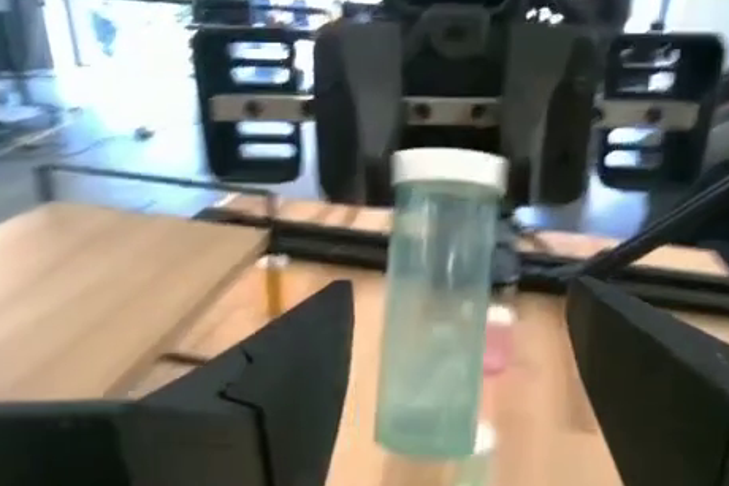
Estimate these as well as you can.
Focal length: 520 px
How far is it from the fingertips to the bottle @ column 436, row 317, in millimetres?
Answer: 6
